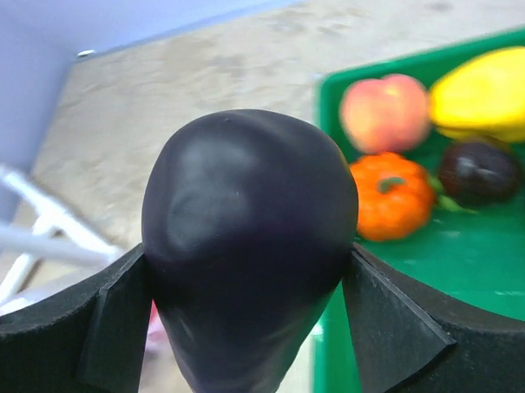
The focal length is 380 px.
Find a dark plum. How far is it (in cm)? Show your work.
Location: (482, 172)
Edge pixels: (473, 139), (486, 206)
Span in the image = sqrt((486 - 473)**2 + (206 - 139)**2) = 68 px
Physical span ~ 5.4 cm
Distance = focal length * physical span / span in the image = 380 * 5.4 / 68 = 30.2 cm
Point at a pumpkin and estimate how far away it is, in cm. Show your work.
Location: (393, 196)
Edge pixels: (390, 152), (399, 238)
Span in the image = sqrt((399 - 390)**2 + (238 - 152)**2) = 86 px
Physical span ~ 7.7 cm
Distance = focal length * physical span / span in the image = 380 * 7.7 / 86 = 34.0 cm
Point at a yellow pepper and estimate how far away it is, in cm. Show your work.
Location: (497, 94)
Edge pixels: (487, 134), (493, 51)
Span in the image = sqrt((493 - 487)**2 + (134 - 51)**2) = 83 px
Physical span ~ 7.0 cm
Distance = focal length * physical span / span in the image = 380 * 7.0 / 83 = 32.0 cm
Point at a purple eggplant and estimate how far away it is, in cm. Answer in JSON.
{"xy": [248, 228], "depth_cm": 10.6}
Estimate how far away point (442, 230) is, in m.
0.34
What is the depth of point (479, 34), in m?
0.40
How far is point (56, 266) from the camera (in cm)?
57.6
